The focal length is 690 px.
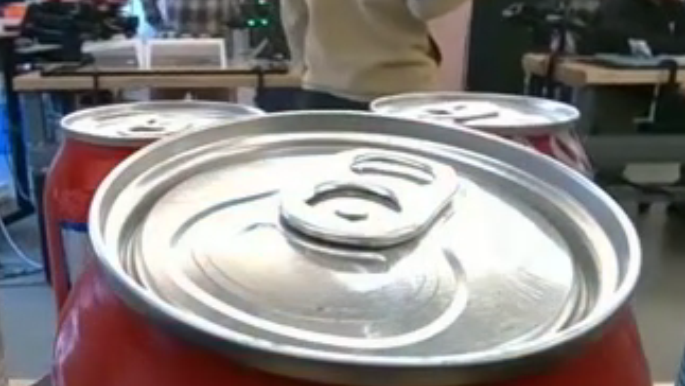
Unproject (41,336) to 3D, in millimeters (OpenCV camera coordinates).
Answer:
(-1088, 513, 2319)

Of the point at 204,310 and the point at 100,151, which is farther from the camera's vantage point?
the point at 100,151

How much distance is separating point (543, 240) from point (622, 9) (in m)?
3.575

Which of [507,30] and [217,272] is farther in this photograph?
[507,30]

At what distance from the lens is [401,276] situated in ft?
0.237

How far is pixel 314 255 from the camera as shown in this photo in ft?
0.243

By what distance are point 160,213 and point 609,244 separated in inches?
1.98

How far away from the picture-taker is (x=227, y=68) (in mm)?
2822

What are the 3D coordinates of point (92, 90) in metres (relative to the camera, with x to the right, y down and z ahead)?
(-1.051, -0.434, 2.818)

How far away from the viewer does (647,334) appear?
2.618 m

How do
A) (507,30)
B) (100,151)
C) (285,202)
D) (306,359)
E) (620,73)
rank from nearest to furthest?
1. (306,359)
2. (285,202)
3. (100,151)
4. (620,73)
5. (507,30)

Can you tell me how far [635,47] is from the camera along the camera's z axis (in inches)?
129.79

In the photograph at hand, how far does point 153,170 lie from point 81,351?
1.02 inches

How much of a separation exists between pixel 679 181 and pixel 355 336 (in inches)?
159.50

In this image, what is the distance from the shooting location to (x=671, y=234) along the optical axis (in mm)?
3622

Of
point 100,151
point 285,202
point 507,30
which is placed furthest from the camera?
point 507,30

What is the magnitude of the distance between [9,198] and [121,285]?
11.716ft

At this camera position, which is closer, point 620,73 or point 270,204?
point 270,204

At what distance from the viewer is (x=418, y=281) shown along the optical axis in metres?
0.072

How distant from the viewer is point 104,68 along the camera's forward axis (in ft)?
9.429

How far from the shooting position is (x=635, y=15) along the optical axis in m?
3.350

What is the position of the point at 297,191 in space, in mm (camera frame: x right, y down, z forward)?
(-6, 0, 83)

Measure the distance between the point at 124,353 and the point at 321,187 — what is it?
0.032 meters
